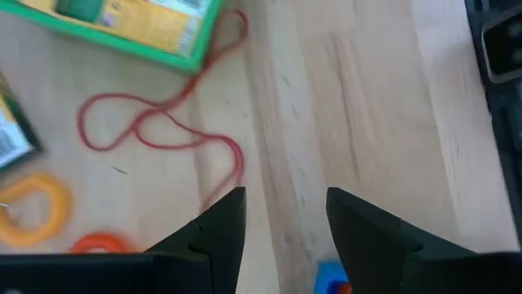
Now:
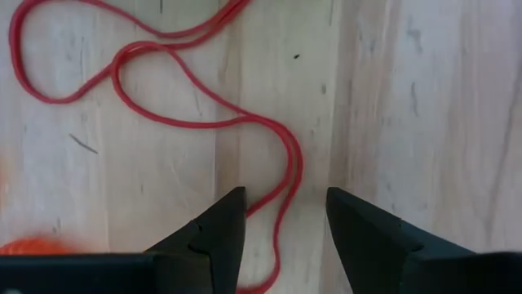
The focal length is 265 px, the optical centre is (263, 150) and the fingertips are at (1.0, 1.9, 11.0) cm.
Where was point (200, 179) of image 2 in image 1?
[188, 179]
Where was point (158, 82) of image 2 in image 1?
[158, 128]
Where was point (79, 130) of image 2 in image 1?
[117, 163]
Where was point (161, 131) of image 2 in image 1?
[162, 155]
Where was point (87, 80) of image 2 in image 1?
[119, 134]
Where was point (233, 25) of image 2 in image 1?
[192, 93]
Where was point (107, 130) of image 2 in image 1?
[132, 159]
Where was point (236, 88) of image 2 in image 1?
[199, 123]
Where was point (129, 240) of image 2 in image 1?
[152, 231]
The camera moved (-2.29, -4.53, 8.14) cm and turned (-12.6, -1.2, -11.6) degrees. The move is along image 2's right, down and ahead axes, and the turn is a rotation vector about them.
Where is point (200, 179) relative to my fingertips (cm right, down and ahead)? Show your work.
Same point in image 1: (188, 179)
Lens distortion: small
Without the rotation = (188, 179) rotated by (12.6, 1.2, 11.6) degrees = (195, 106)
Parallax in y = 106 - 179 = -73 px
Pixels from centre = 106 - 150 = -44 px
Depth = (focal length · move down - pixels from centre · move ahead) / parallax = (265 · (-4.53) - (-44) · 8.14) / (-73) = (-1200.45 - (-358.16)) / (-73) = -842.29 / (-73) = 11.5 cm
Right of the camera = (x - centre x) · depth / focal length = (200 - 263) · 11.5 / 265 = -2.7 cm
Down from the camera = (y - centre y) · depth / focal length = (179 - 150) · 11.5 / 265 = 1.3 cm
From the fingertips = (right, down, depth) - fingertips = (-2.7, 1.3, 11.5) - (1.0, 1.9, 11.0) = (-3.7, -0.6, 0.5) cm
Is that point where the fingertips would close? maybe
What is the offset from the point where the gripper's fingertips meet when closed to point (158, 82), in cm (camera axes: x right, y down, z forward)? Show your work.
Same point in image 1: (158, 128)
Lens distortion: small
Without the rotation = (158, 128) rotated by (12.6, 1.2, 11.6) degrees = (172, 46)
Parallax in y = 46 - 82 = -36 px
Pixels from centre = 46 - 150 = -104 px
Depth = (focal length · move down - pixels from centre · move ahead) / parallax = (265 · (-4.53) - (-104) · 8.14) / (-36) = (-1200.45 - (-846.56)) / (-36) = -353.89 / (-36) = 9.8 cm
Right of the camera = (x - centre x) · depth / focal length = (158 - 263) · 9.8 / 265 = -3.9 cm
Down from the camera = (y - centre y) · depth / focal length = (82 - 150) · 9.8 / 265 = -2.5 cm
From the fingertips = (right, down, depth) - fingertips = (-3.9, -2.5, 9.8) - (1.0, 1.9, 11.0) = (-4.9, -4.4, -1.2) cm
Is that point where the fingertips would close? no
